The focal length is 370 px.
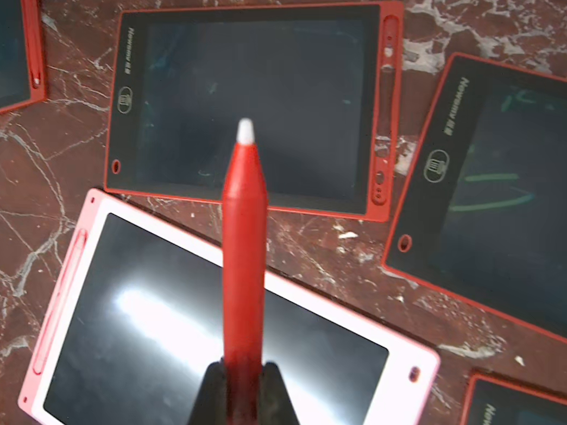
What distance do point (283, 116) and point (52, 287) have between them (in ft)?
0.784

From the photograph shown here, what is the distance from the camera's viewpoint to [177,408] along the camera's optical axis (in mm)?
287

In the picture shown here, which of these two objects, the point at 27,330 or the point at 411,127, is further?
the point at 27,330

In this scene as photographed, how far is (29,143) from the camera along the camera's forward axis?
0.300 m

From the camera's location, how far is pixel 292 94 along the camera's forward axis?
266 mm

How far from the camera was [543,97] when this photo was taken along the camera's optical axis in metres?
0.246

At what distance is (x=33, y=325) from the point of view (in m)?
0.306

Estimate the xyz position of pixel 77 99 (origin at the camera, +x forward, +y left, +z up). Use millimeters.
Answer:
(293, 181, 92)

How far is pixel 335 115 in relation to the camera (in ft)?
0.863

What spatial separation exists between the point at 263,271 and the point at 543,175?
237mm

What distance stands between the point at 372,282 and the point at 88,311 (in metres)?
0.225

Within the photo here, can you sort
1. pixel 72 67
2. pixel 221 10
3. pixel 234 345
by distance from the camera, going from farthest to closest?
pixel 72 67 → pixel 221 10 → pixel 234 345

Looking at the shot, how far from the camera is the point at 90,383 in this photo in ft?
0.971

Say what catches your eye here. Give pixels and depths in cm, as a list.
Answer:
- red stylus [244, 246]: 7.8 cm
- red-framed writing tablet [252, 105]: 27.0 cm

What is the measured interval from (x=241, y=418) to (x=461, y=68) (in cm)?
24.4

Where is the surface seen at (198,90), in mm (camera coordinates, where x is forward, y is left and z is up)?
(275, 68, 90)

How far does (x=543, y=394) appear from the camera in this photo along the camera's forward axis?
255mm

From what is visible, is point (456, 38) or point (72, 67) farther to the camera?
point (72, 67)
